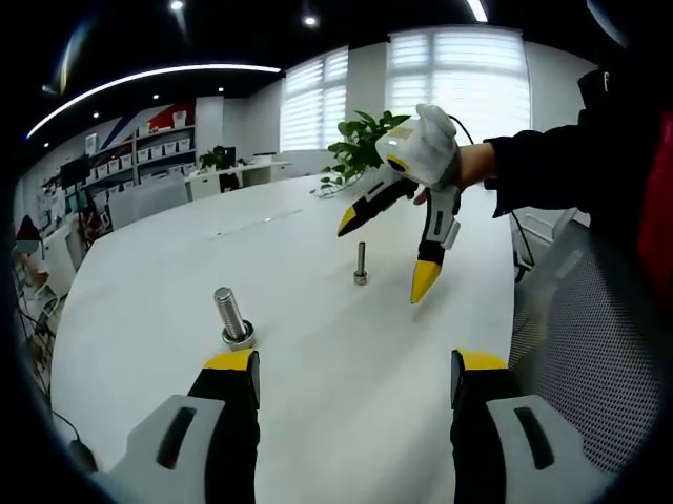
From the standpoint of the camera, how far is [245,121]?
15.682 ft

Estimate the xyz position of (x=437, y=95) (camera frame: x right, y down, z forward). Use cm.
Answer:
(99.7, -186.4, 191.8)

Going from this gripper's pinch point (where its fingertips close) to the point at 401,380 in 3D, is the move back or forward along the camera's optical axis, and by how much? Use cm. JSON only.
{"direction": "forward", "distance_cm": 5.9}

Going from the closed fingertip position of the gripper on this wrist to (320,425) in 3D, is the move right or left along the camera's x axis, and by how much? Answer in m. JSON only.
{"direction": "left", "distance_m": 0.028}

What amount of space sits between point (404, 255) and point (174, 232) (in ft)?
2.037

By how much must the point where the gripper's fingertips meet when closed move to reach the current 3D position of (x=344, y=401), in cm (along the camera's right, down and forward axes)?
(-0.9, 6.2, 4.1)

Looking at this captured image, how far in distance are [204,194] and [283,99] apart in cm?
281.5

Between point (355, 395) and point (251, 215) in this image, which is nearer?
point (355, 395)

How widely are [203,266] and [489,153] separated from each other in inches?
18.76

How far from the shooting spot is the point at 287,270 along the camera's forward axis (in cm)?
34.1

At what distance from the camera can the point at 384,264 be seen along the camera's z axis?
0.368m

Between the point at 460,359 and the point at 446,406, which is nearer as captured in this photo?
the point at 460,359

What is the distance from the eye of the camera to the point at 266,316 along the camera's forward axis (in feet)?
0.802

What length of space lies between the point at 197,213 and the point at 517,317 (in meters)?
0.933

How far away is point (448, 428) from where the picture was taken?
126mm

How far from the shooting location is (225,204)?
0.760m

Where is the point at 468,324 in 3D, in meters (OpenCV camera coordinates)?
(0.143, 0.084, 0.237)

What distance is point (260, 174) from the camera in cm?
330.4

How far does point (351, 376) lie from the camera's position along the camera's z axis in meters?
0.180

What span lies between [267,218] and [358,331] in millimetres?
455

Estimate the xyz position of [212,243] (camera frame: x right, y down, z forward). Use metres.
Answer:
(-0.308, -0.031, 0.427)

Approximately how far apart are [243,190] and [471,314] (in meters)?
1.126

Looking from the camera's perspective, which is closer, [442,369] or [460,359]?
[460,359]

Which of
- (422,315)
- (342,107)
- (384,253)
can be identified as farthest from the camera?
(342,107)

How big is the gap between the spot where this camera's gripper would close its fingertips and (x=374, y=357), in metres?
0.095

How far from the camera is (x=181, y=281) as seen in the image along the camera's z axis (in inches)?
11.44

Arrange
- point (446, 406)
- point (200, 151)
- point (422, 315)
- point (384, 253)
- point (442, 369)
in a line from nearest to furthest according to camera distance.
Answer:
1. point (446, 406)
2. point (442, 369)
3. point (422, 315)
4. point (384, 253)
5. point (200, 151)
